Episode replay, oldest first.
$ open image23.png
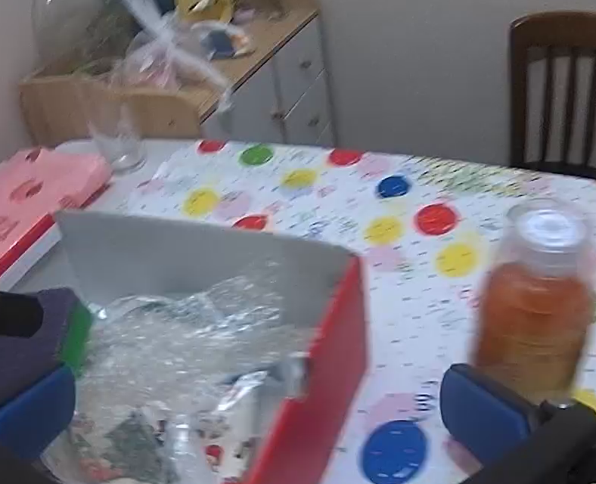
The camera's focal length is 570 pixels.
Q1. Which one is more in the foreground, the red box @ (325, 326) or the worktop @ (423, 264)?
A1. red box

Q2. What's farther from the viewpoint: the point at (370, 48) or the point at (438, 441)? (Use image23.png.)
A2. point at (370, 48)

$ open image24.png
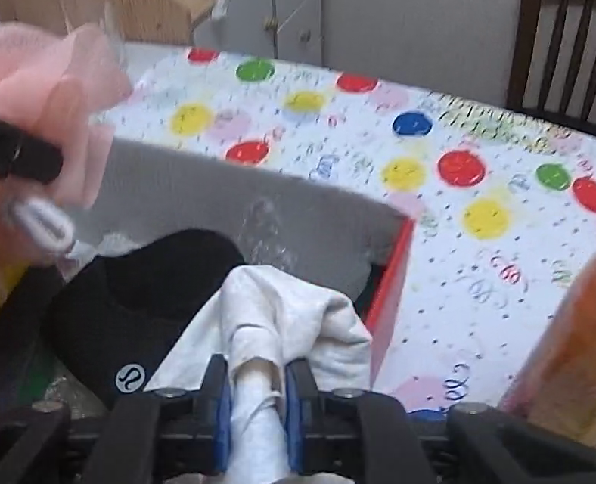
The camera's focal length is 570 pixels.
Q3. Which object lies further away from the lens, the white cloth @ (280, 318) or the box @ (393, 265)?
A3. box

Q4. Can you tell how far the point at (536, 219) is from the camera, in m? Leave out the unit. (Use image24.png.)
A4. 0.437

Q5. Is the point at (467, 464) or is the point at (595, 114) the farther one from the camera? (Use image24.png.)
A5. point at (595, 114)

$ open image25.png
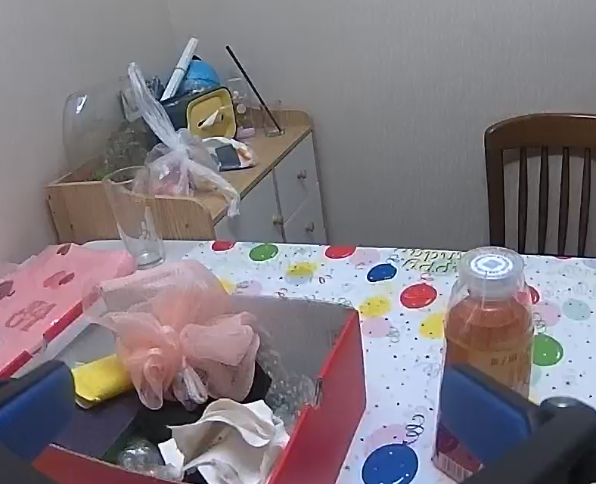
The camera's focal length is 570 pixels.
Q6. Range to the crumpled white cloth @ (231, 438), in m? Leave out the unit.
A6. 0.336

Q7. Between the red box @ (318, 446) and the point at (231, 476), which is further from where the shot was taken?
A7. red box @ (318, 446)

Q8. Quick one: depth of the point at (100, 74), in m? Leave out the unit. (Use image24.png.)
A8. 0.231

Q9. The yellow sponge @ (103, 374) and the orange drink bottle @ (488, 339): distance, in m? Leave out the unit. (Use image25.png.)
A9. 0.296

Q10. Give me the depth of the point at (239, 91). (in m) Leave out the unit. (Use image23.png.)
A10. 0.869

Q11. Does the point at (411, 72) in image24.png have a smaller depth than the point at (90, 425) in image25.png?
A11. no

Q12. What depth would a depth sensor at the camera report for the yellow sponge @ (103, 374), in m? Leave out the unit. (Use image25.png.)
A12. 0.431

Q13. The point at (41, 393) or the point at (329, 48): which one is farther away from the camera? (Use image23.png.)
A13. point at (329, 48)

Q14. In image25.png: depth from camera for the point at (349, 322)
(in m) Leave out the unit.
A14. 0.443

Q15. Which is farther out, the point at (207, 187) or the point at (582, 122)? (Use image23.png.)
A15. point at (582, 122)

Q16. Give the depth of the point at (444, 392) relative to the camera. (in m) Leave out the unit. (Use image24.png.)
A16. 0.333

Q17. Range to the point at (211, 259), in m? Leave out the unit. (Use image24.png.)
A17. 0.324

